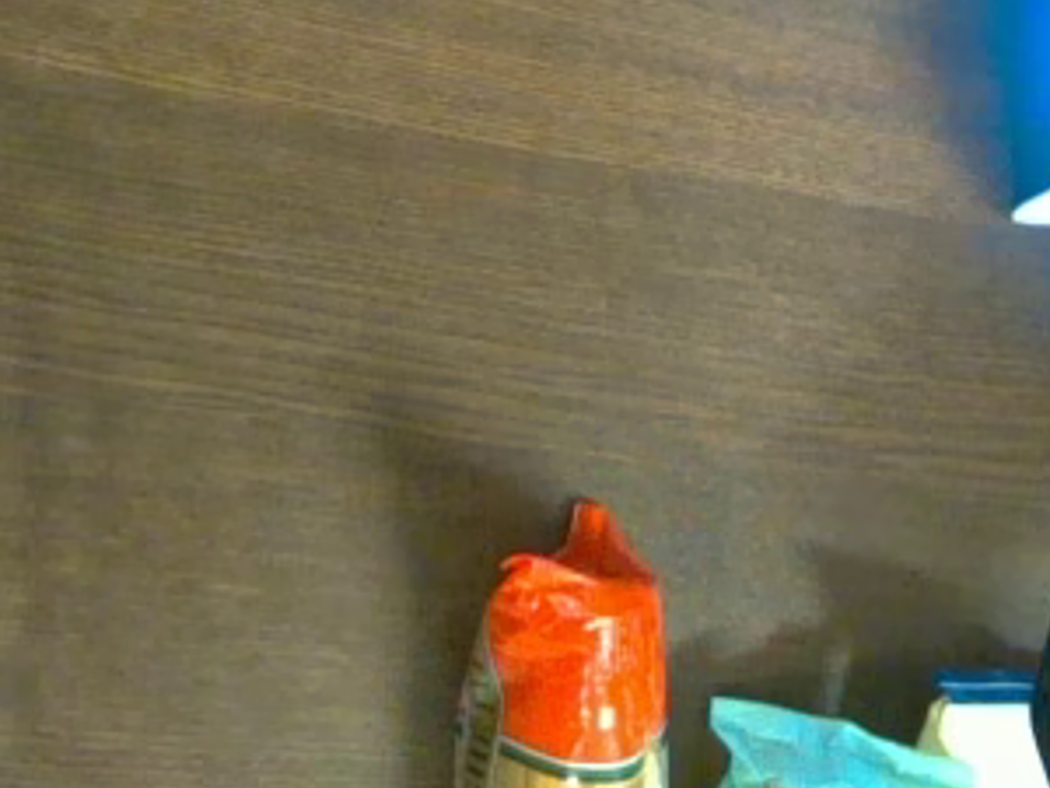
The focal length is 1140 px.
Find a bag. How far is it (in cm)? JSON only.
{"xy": [565, 702], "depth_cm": 33.2}
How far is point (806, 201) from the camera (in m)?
0.433
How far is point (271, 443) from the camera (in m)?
0.380
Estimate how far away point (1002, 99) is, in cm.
45.7
